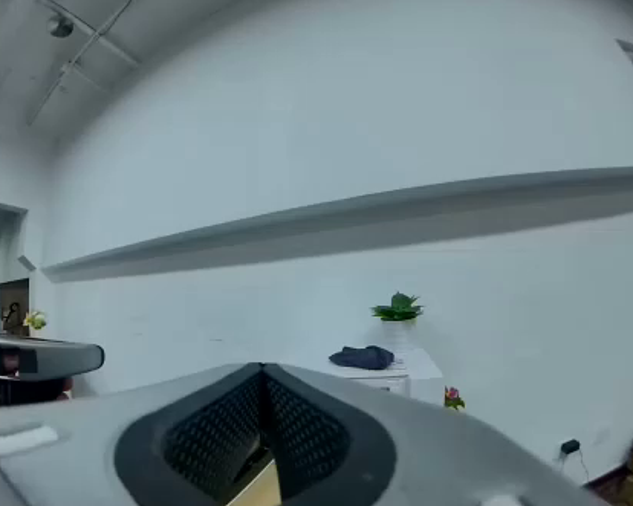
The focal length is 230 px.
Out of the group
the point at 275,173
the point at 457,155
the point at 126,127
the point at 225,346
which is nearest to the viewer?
the point at 457,155

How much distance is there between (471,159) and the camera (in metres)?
0.657

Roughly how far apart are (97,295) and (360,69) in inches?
84.12

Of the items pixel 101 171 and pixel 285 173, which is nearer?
pixel 285 173

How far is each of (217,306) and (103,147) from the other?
1583 millimetres

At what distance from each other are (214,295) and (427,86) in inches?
47.87

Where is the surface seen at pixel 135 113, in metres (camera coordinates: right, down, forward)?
(-1.196, -0.981, 1.133)

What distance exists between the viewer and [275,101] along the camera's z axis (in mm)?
850

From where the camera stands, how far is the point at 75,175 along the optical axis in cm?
130.0

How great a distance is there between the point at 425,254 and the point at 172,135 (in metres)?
1.308

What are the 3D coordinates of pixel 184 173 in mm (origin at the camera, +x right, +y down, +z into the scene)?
(-598, -375, 920)

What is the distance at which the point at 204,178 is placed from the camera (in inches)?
34.86

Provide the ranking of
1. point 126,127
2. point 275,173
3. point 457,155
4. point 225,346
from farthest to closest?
point 126,127 → point 225,346 → point 275,173 → point 457,155

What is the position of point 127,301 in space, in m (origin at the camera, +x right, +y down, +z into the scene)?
(-1.166, 0.317, 1.130)

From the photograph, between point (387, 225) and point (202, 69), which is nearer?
point (387, 225)

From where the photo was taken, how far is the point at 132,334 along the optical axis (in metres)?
1.092

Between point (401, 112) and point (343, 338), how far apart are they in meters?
0.824

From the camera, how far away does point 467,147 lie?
664 millimetres

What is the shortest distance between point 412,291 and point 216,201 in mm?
812

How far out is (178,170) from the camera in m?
0.934

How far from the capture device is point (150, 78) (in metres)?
1.161

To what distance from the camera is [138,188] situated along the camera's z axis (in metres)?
1.000

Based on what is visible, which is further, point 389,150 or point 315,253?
point 315,253
